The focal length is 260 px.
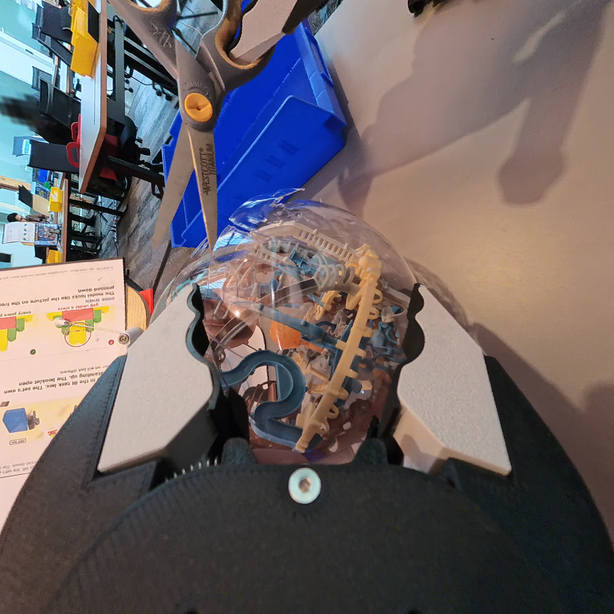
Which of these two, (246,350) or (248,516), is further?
(246,350)

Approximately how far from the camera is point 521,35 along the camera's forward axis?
8.12 inches

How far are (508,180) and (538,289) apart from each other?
9.1cm

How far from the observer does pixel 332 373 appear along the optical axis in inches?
4.94

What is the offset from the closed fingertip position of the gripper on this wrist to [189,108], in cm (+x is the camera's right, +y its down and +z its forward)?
(-7.5, -11.1, 1.2)

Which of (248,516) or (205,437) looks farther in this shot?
(205,437)

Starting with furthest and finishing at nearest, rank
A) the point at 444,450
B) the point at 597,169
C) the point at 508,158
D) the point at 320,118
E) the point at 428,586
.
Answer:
the point at 320,118 > the point at 508,158 > the point at 597,169 > the point at 444,450 > the point at 428,586

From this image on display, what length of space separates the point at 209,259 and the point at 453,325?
0.465 feet

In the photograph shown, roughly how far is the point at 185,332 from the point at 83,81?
3237 mm

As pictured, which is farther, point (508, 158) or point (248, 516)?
point (508, 158)

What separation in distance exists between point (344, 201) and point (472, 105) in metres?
0.14

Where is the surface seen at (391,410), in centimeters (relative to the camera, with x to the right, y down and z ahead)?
(2.3, 2.8, 7.1)

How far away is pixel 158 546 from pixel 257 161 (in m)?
0.32

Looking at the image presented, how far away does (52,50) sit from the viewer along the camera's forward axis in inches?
126.81

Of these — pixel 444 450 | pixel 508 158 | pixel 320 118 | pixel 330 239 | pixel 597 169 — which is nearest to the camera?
pixel 444 450

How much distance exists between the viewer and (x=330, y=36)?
1.123 ft

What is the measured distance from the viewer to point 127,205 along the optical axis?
3924mm

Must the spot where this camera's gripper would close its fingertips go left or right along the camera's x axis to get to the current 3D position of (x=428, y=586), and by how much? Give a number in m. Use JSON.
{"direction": "right", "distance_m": 0.018}

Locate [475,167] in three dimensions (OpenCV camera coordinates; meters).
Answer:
(0.146, -0.121, 0.223)

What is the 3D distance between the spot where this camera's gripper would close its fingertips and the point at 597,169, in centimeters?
21.3

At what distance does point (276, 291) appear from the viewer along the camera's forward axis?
141 millimetres

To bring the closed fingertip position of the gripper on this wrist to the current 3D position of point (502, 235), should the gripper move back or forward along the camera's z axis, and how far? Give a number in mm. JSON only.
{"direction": "forward", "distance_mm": 56}

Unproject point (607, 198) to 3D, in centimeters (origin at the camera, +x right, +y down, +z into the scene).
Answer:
(20.0, -7.2, 17.1)

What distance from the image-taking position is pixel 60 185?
11.465 feet

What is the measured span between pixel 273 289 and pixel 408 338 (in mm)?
74

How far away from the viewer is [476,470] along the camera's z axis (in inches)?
2.17

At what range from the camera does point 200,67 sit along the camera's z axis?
167 mm
